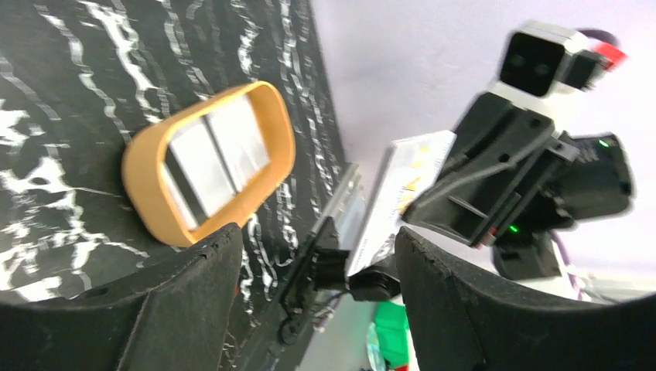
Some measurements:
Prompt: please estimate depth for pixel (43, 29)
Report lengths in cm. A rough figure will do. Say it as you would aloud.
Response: nineteen centimetres

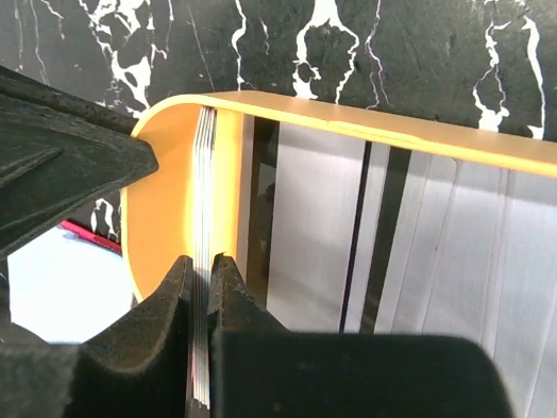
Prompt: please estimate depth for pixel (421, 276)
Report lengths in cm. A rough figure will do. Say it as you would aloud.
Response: seventeen centimetres

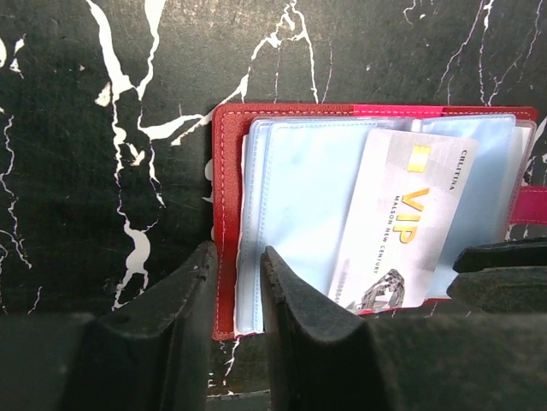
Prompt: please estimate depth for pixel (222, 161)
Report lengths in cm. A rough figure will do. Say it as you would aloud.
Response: fourteen centimetres

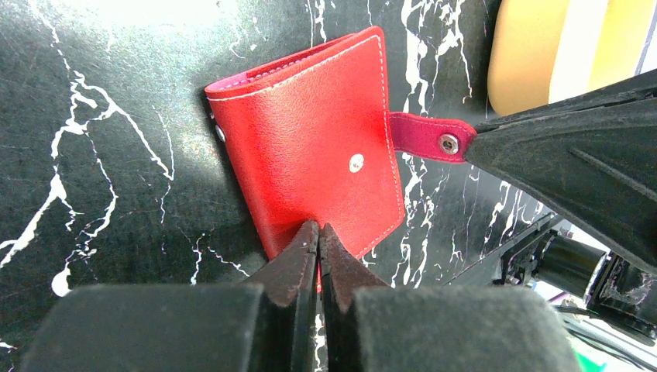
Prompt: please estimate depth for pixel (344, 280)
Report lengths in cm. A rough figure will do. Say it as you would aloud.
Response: eight centimetres

